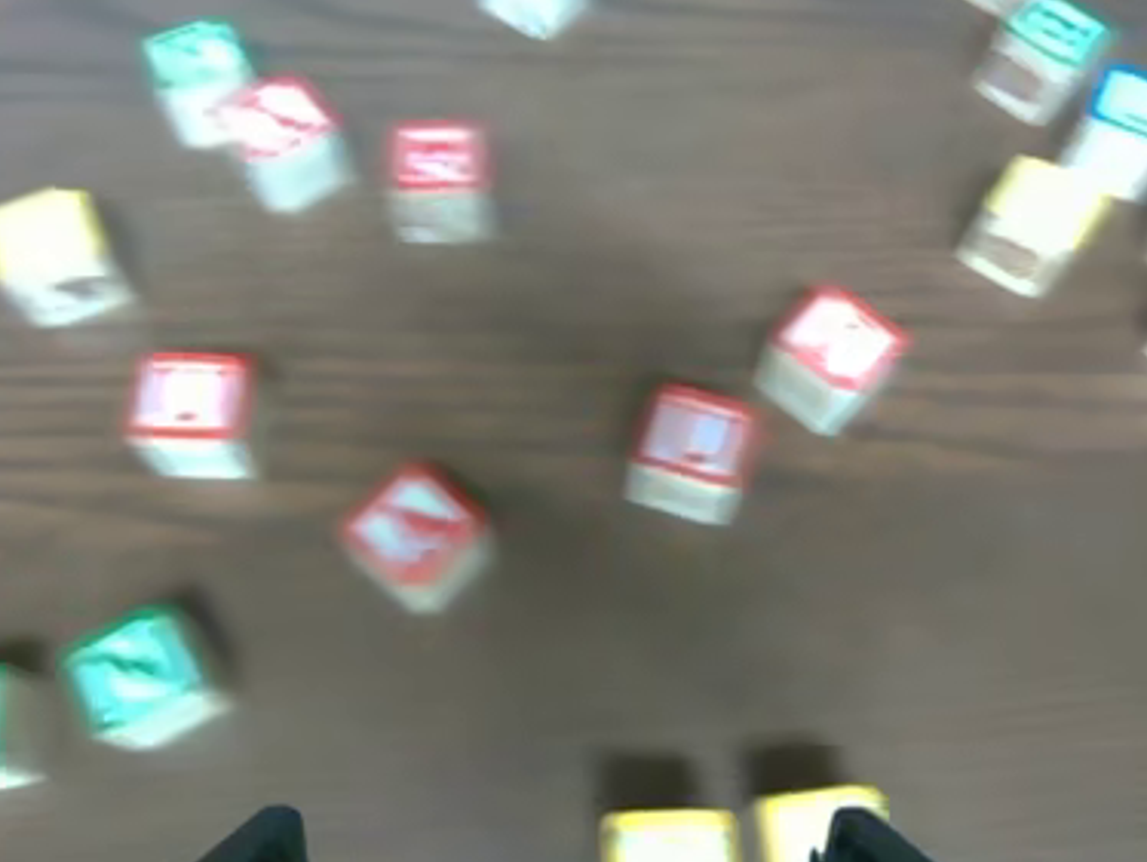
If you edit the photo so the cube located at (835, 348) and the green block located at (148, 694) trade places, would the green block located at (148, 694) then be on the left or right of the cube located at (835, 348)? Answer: Right
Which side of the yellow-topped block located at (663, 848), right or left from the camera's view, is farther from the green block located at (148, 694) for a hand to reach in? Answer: Right
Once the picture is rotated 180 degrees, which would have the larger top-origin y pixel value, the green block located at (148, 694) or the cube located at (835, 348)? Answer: The cube
